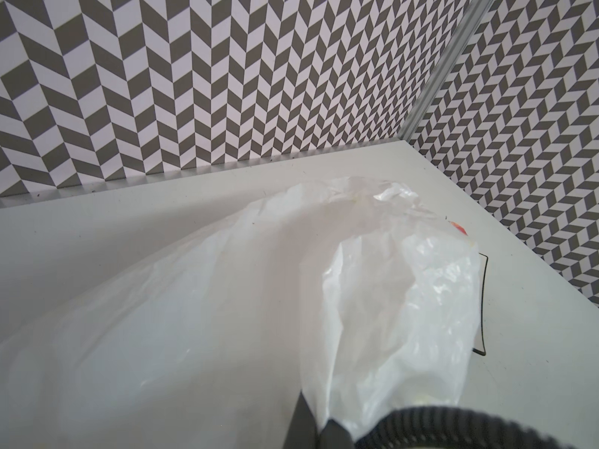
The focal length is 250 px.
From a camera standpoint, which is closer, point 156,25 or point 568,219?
point 156,25

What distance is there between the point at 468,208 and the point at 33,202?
77.8 centimetres

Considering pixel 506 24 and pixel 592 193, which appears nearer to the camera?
pixel 592 193

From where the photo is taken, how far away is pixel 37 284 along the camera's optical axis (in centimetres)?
24.9

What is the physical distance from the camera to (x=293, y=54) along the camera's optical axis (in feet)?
1.345

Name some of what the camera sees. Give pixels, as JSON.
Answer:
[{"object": "bag", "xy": [236, 311]}]

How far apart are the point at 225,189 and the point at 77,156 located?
0.571ft

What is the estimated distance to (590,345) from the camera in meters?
0.421

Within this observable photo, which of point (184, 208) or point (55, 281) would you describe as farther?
point (184, 208)

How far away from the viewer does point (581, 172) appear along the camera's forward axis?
1.726 ft

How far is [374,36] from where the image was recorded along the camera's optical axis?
484mm

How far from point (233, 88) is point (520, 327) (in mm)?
575

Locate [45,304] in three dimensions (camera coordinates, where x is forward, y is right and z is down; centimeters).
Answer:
(24.0, -23.7, 7.1)

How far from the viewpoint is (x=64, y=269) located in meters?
0.263

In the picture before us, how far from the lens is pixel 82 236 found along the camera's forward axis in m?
0.289

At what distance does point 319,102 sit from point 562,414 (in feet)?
1.952

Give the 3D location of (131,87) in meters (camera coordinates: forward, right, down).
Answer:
(0.311, -0.194, -0.147)

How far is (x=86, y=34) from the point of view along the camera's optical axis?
26.4cm
